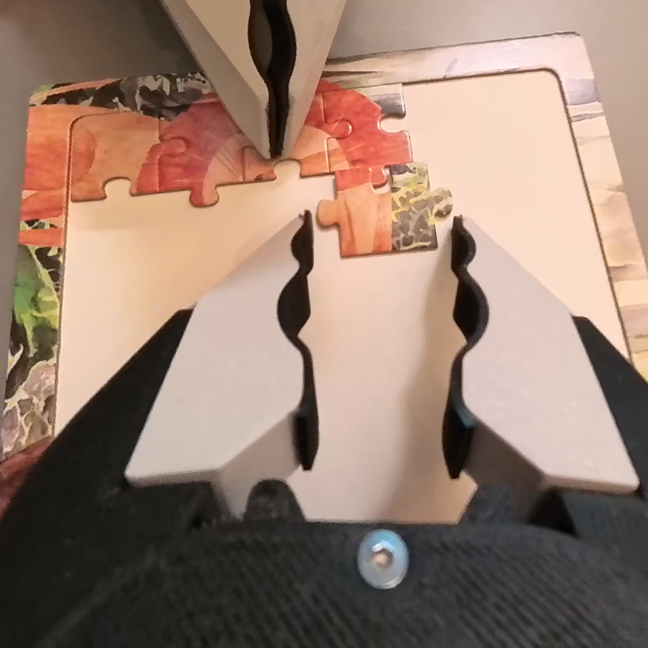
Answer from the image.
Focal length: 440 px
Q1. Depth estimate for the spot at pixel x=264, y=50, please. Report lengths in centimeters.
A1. 16.3 centimeters

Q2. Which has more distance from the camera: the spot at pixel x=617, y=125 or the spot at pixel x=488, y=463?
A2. The spot at pixel x=617, y=125

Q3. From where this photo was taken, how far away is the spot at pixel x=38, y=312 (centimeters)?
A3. 16.6 centimeters

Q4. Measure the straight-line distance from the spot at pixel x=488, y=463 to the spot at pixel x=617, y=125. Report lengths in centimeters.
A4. 14.7 centimeters

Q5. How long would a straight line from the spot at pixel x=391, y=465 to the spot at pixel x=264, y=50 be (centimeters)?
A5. 16.1 centimeters

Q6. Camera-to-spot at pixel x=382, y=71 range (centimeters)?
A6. 15.7 centimeters

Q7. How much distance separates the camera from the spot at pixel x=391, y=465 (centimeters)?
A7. 14.4 centimeters

